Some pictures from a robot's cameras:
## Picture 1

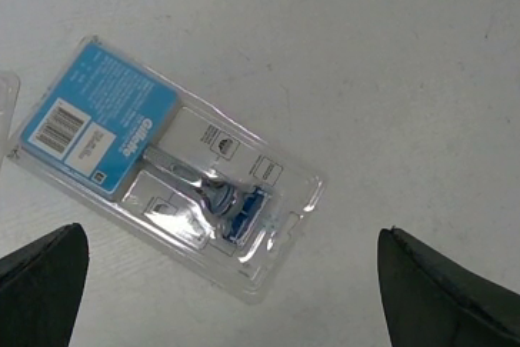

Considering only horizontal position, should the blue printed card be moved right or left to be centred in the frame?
right
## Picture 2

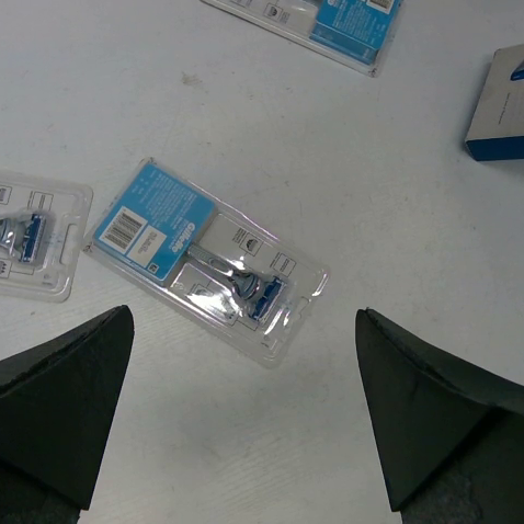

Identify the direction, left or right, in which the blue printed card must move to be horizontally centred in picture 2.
right
